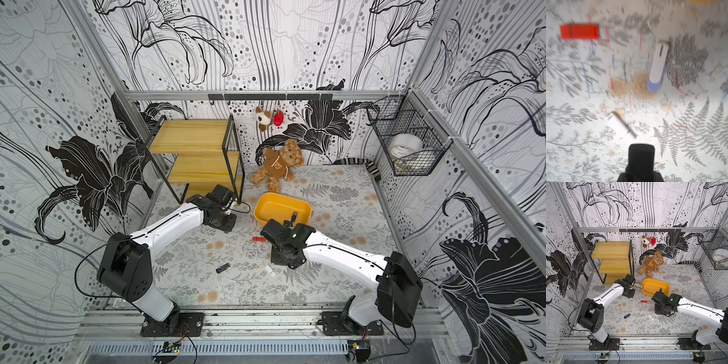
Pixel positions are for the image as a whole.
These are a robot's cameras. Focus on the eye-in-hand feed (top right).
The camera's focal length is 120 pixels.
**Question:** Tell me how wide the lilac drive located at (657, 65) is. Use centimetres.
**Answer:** 1.8 centimetres.

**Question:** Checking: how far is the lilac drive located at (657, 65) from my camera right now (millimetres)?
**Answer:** 162 millimetres.

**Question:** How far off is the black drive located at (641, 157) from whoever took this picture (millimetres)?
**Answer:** 85 millimetres.

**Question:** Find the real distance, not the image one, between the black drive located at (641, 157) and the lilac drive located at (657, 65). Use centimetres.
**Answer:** 11.6 centimetres.

